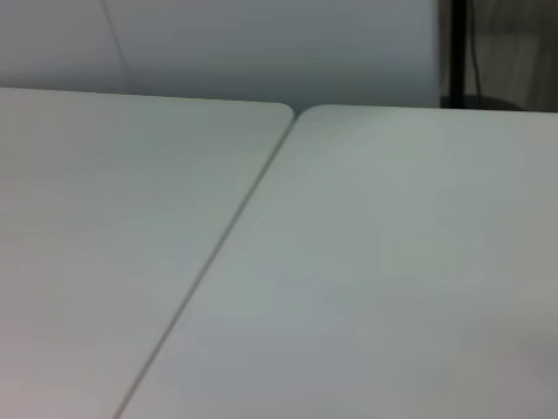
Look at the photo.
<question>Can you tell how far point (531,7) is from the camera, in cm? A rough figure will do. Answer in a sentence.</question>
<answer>Point (531,7) is at a depth of 222 centimetres.</answer>
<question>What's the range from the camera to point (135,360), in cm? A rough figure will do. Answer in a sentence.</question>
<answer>Point (135,360) appears at a camera distance of 57 centimetres.</answer>
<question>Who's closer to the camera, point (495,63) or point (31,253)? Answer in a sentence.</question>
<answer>Depth-wise, of point (495,63) and point (31,253), the nearer is point (31,253).</answer>
